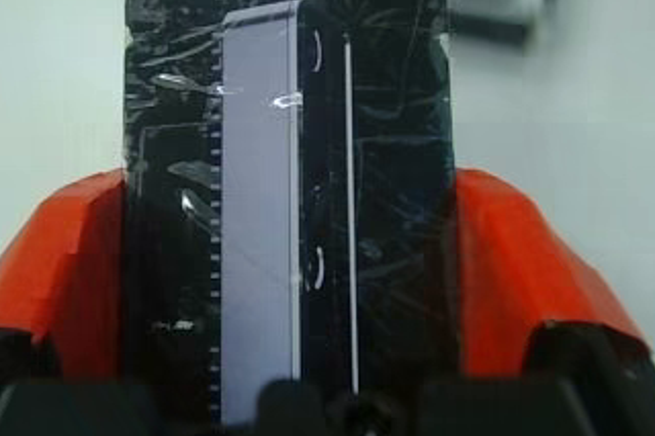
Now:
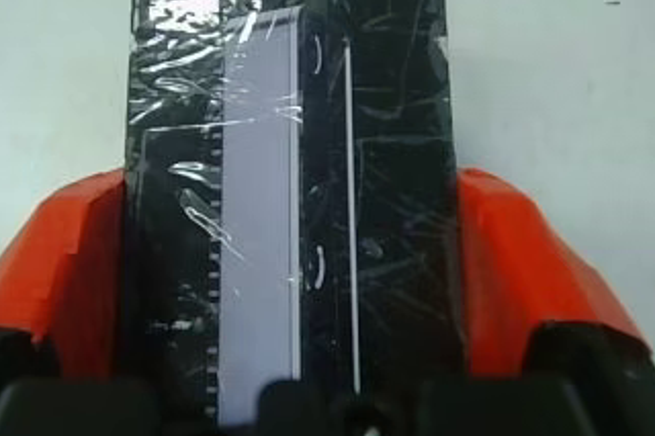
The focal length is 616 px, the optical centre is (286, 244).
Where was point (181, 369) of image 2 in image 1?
moved
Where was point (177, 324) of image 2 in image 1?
moved
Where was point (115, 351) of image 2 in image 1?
on the gripper
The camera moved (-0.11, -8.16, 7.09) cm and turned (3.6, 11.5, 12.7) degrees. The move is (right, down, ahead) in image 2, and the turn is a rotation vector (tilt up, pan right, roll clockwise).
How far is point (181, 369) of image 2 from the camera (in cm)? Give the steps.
In image 1: it moved, so can't triangulate
Depth ≈ 10.3 cm
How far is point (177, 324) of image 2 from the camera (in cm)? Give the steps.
In image 1: it moved, so can't triangulate
Depth ≈ 10.5 cm
